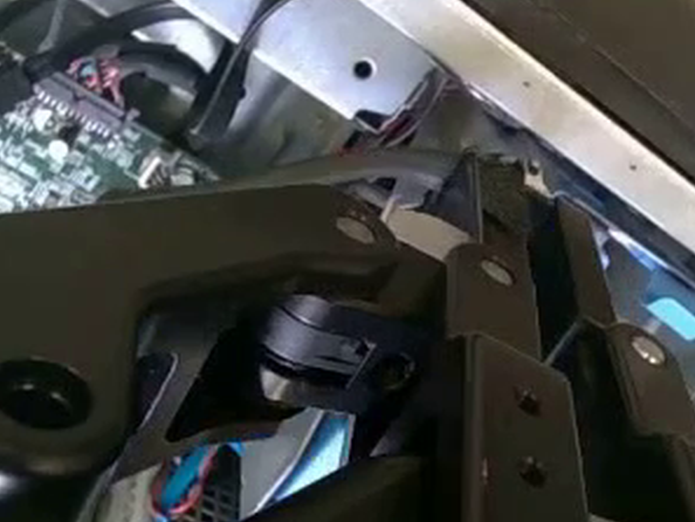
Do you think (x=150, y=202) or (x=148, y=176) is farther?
(x=148, y=176)

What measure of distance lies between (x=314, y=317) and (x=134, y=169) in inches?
9.20

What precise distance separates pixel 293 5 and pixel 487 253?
4.80 inches

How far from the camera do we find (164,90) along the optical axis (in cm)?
31.9

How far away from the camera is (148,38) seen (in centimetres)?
30.5

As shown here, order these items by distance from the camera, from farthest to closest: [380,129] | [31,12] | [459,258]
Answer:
1. [31,12]
2. [380,129]
3. [459,258]

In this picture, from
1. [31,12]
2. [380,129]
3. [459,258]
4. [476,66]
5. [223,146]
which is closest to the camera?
[459,258]

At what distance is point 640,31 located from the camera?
0.159 m

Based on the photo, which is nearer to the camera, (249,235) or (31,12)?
(249,235)

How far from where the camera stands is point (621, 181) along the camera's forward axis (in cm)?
17.5

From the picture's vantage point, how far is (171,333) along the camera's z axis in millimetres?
92

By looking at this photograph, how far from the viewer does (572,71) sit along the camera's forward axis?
16.3 centimetres

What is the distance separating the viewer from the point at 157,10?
29.5 centimetres

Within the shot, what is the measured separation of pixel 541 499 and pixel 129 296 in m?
0.040

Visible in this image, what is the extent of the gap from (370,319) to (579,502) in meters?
0.035

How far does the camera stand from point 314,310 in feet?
0.344

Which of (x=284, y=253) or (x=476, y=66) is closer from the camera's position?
(x=284, y=253)

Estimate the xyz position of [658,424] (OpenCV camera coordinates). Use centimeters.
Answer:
(3.6, 1.9, 10.5)

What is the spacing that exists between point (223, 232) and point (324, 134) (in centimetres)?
24.5

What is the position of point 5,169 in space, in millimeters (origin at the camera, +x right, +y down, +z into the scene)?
(-111, -30, 322)

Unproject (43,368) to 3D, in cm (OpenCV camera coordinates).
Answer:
(-2.3, 0.8, 7.5)

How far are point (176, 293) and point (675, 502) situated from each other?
53mm

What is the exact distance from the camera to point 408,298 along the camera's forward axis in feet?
0.365
